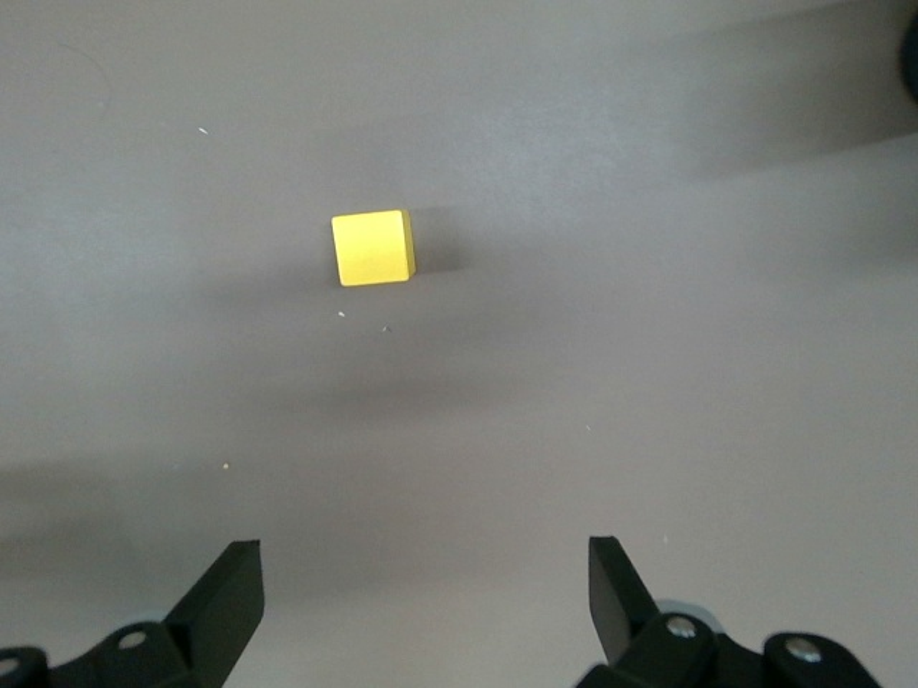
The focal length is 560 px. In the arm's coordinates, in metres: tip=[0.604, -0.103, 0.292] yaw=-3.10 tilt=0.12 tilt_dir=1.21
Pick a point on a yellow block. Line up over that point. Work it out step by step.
Yellow block: pixel (375, 247)
Going straight down, the gripper lands at: (461, 339)
Gap right in the picture ~ -0.058 m
Gap up in the picture ~ 0.076 m
Picture right, in the arm's axes = (cos(yaw), sin(yaw)) = (cos(-3.10), sin(-3.10)) = (-0.999, -0.042)
Picture up, in the arm's axes = (-sin(yaw), cos(yaw)) = (0.042, -0.999)
Move = gap right * picture right + gap up * picture up = -0.058 * (-0.999, -0.042) + 0.076 * (0.042, -0.999) = (0.061, -0.073) m
New position = tip + move = (0.604, -0.103) + (0.061, -0.073) = (0.665, -0.176) m
Length of the move = sqrt(0.061**2 + (-0.073)**2) = 0.095 m
Lined up before the move (within 0.02 m)? 0.095 >= 0.02, so no
